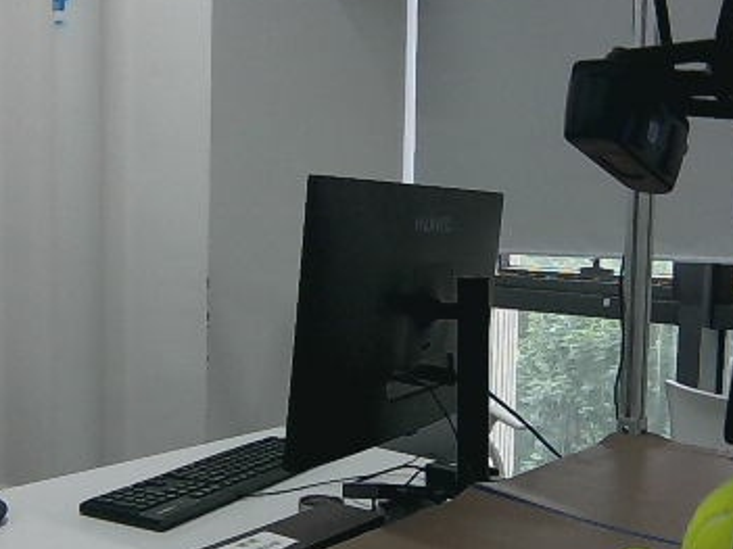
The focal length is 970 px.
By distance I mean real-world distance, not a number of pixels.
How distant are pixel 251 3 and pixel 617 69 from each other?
7.474 ft

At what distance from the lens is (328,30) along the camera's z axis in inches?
107.24

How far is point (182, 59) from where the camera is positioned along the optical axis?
244.6 cm

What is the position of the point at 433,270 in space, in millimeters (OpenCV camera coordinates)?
(86, -5, 1248)

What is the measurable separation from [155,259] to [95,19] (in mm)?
634

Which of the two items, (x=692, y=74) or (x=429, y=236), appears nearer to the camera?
(x=692, y=74)

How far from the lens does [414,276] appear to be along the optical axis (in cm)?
120.3

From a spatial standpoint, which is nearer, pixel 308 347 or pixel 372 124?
pixel 308 347

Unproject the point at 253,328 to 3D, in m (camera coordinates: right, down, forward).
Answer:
(-0.297, 0.143, 2.564)

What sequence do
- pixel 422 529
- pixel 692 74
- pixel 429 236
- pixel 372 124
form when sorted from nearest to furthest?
pixel 692 74 < pixel 422 529 < pixel 429 236 < pixel 372 124

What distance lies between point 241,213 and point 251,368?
1.343ft

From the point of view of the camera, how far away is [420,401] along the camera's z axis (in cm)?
124.9

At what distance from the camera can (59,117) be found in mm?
2534

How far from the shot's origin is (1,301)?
2.71m

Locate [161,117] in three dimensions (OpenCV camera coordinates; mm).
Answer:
(-521, -400, 2498)

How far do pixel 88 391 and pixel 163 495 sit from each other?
53.80 inches

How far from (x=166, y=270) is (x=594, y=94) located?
225.2 centimetres

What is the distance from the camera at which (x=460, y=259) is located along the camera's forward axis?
4.322 feet

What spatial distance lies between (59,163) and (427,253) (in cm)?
160.5

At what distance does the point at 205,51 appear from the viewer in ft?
7.87

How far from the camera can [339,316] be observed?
1.06 m

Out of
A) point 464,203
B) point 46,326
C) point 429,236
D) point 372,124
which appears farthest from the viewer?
point 372,124

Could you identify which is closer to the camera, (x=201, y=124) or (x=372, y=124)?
(x=201, y=124)
